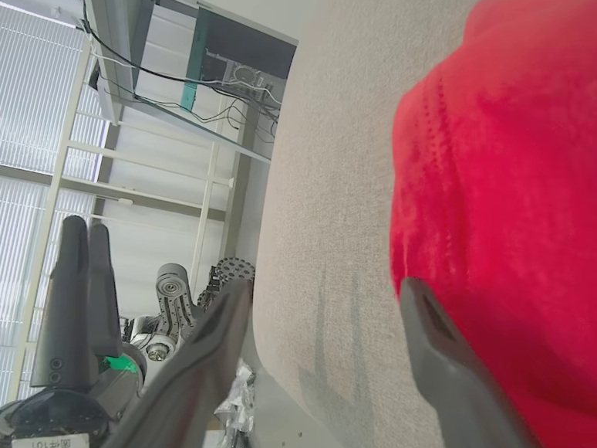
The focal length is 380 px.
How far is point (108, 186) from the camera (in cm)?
230.0
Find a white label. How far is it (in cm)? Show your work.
Position in the image: (72, 443)
Opposite edges: (11, 447), (89, 447)
Span in pixels = 89 - 11 = 78 px
Physical span ≈ 3.0 cm
Distance = focal length * physical span / span in pixels = 380 * 3.0 / 78 = 14.6 cm
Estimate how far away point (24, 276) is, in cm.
211.9
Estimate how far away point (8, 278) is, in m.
2.098
